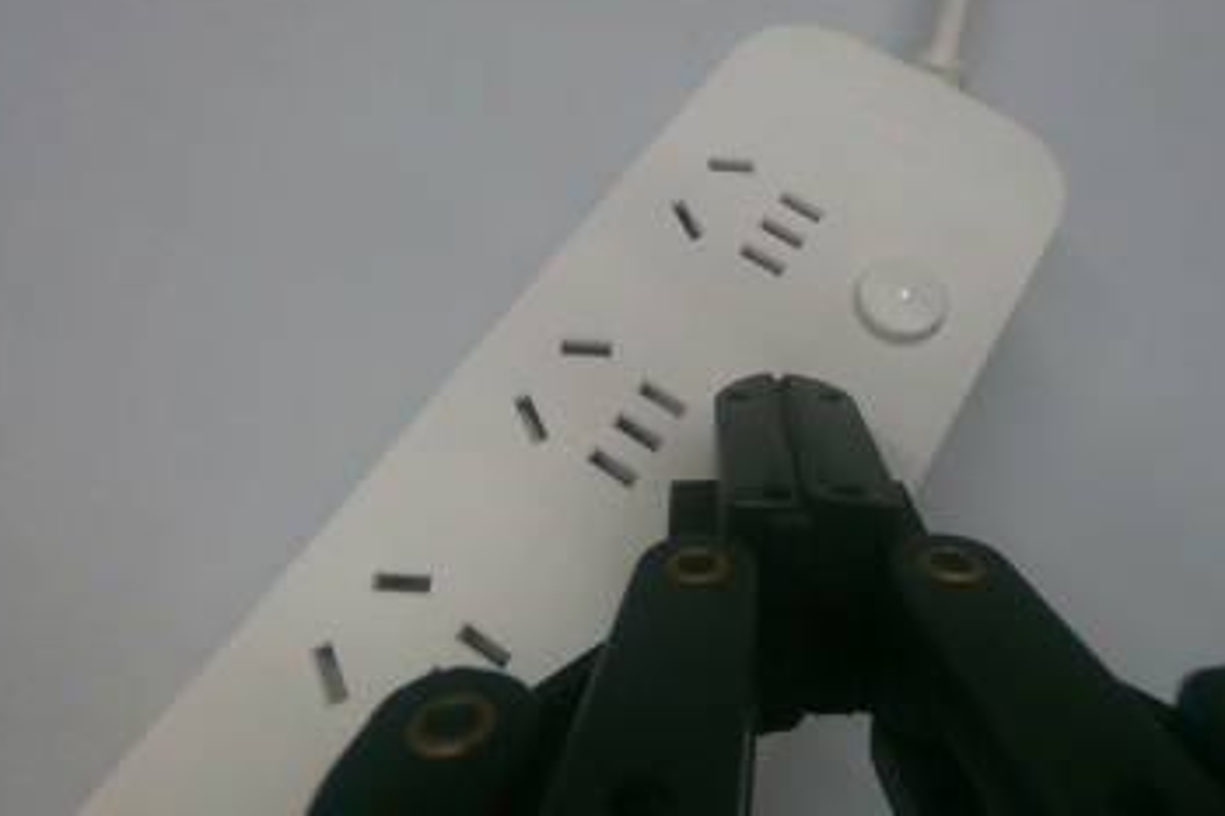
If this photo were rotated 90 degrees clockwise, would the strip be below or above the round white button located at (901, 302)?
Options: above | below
above
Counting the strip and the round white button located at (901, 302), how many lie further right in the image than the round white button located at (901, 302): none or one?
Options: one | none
none
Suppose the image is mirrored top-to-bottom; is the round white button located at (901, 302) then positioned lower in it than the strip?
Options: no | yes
yes
